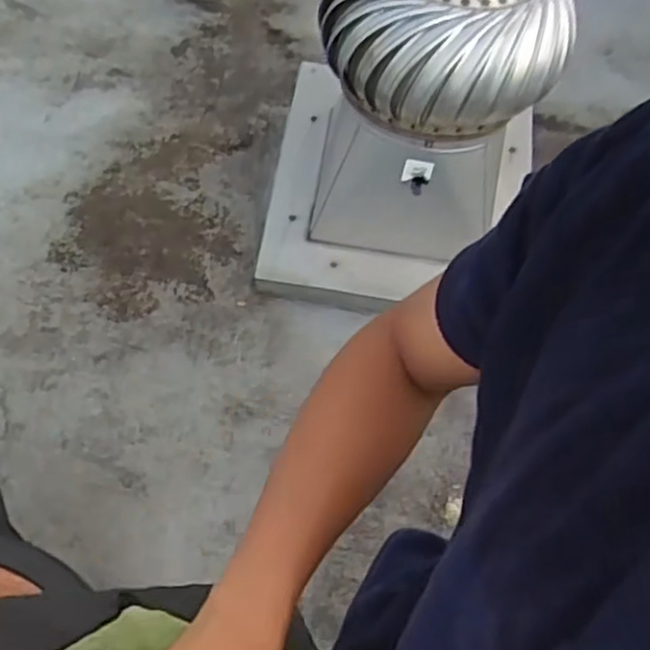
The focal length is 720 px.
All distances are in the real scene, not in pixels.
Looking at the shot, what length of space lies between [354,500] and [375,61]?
124.1 cm

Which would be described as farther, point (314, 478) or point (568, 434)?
point (314, 478)

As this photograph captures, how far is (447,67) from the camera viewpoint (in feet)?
4.910

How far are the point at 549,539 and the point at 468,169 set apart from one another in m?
1.568

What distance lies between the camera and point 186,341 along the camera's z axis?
182.0 cm

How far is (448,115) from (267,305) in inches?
27.00

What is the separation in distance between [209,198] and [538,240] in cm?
185.4

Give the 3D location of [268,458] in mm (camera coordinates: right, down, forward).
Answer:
(-131, 304, 1655)

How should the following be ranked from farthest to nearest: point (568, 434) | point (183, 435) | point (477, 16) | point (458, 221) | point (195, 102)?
point (195, 102) → point (458, 221) → point (183, 435) → point (477, 16) → point (568, 434)

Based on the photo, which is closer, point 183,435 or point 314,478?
point 314,478

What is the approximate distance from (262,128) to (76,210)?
0.681m

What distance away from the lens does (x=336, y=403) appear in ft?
1.621

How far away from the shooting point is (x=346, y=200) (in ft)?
5.959

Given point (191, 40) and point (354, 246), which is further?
point (191, 40)

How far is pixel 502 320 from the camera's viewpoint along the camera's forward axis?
1.187 feet

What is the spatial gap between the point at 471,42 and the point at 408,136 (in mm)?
252

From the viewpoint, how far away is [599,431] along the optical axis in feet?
0.889

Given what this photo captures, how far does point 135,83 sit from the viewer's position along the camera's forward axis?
2.357m

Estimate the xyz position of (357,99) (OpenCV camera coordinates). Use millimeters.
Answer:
(75, -517, 1645)

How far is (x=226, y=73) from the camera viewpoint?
255.9 cm

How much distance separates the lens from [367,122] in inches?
66.91

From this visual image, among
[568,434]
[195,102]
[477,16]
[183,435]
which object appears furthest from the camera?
[195,102]

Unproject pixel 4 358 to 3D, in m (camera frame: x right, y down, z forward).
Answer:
(-0.778, 0.082, 1.713)
